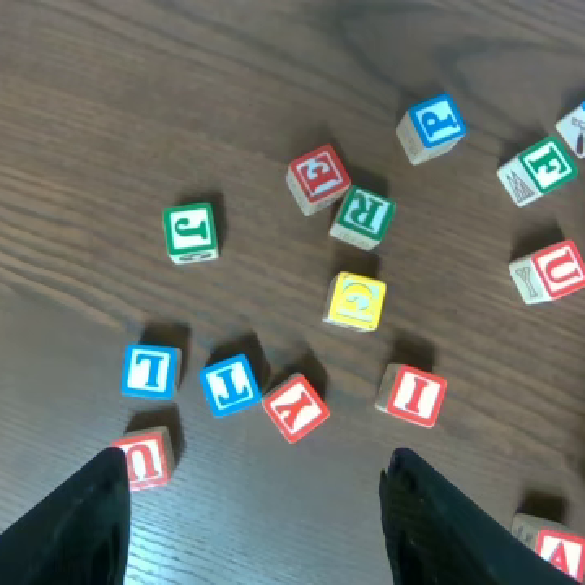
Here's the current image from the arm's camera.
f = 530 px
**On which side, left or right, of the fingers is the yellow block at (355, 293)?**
right

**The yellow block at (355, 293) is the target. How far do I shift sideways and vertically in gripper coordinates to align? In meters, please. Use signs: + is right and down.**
0.063, 0.069

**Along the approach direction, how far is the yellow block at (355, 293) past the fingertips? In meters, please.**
0.218

